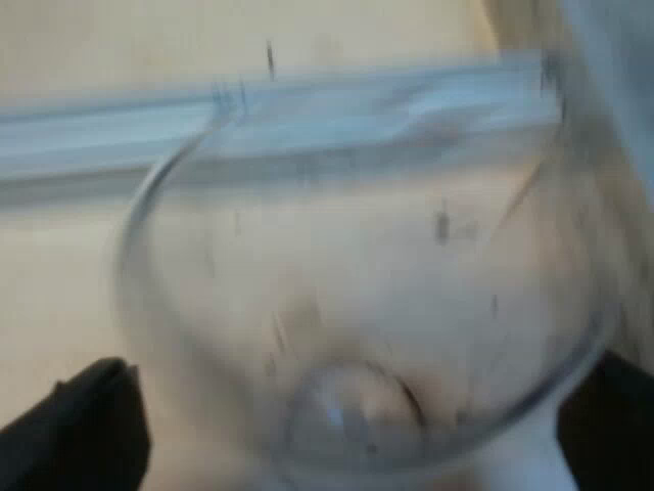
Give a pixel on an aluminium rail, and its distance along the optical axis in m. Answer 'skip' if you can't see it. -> (307, 123), 0.197 m
